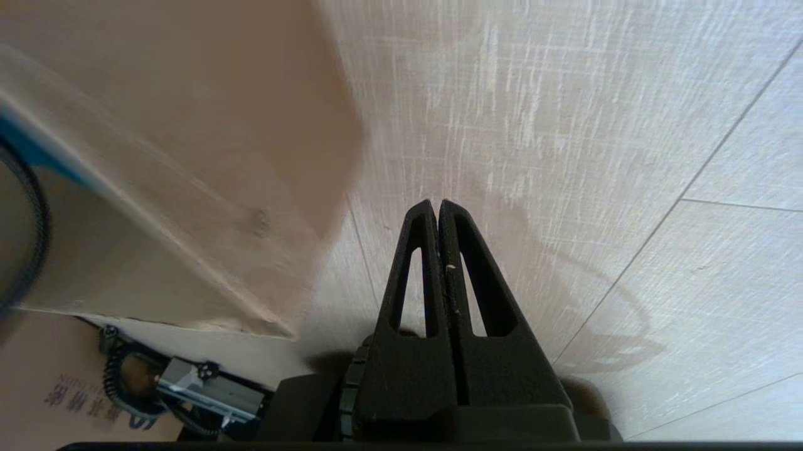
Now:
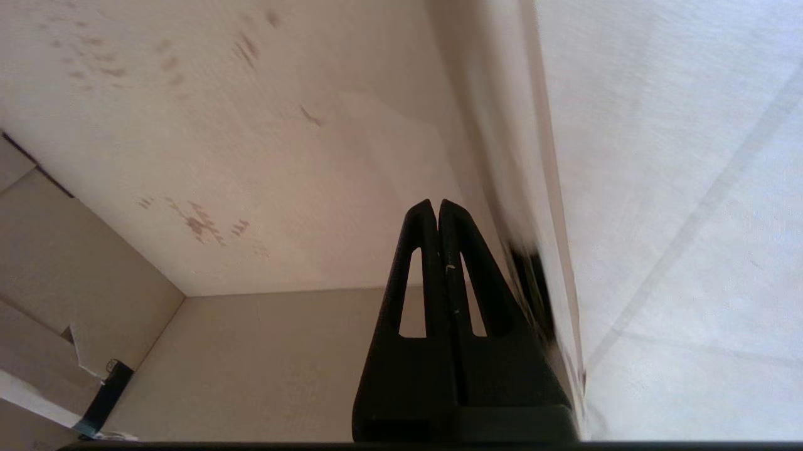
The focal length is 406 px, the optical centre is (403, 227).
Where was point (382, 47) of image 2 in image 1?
out of view
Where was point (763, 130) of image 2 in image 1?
out of view
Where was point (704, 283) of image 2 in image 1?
out of view
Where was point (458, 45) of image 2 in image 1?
out of view
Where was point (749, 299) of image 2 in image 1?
out of view
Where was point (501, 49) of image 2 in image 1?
out of view
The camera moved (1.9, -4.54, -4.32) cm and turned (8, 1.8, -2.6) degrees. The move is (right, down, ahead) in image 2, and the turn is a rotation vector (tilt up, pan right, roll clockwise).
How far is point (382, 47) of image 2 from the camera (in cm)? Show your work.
Same point in image 1: out of view, so can't triangulate
Depth: about 15.2 cm
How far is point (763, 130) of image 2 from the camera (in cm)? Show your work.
Same point in image 1: out of view, so can't triangulate
Depth: about 15.7 cm
